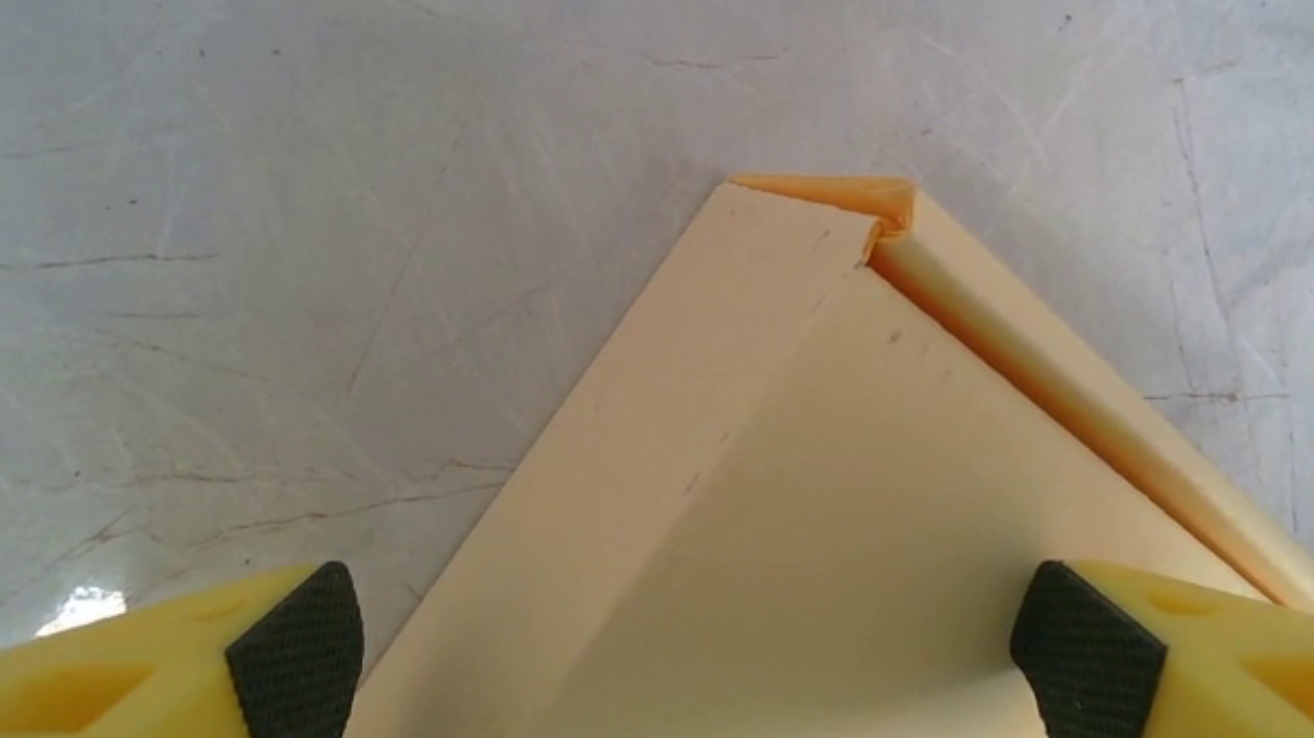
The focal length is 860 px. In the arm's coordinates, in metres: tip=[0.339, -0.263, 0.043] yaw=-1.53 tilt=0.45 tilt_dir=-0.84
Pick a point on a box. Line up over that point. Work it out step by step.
Box: pixel (869, 522)
Spot straight below the gripper: (689, 609)
Offset right in the image ≈ 0.013 m
Offset up in the image ≈ 0.014 m
Image right, in the arm's axes = (cos(yaw), sin(yaw)) = (cos(-1.53), sin(-1.53)) = (0.041, -0.999)
Image up, in the arm's axes = (-sin(yaw), cos(yaw)) = (0.999, 0.041)
Move = offset right * image right + offset up * image up = 0.013 * (0.041, -0.999) + 0.014 * (0.999, 0.041) = (0.015, -0.012) m
Goal = tip + move = (0.339, -0.263) + (0.015, -0.012) = (0.354, -0.275) m
Distance to move = sqrt(0.015^2 + (-0.012)^2) = 0.019 m
Already lined up (within 0.02 m)? 0.019 < 0.02, so yes
